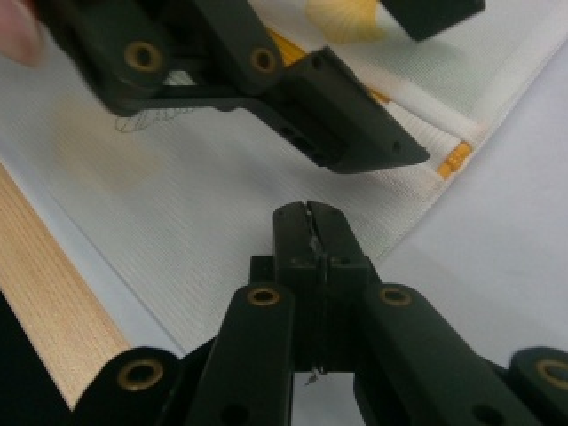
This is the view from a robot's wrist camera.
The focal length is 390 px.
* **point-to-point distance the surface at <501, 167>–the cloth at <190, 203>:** 3.7 in
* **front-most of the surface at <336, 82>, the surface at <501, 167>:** the surface at <336, 82>
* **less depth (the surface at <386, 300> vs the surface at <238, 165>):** the surface at <386, 300>
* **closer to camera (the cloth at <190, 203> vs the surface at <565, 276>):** the surface at <565, 276>
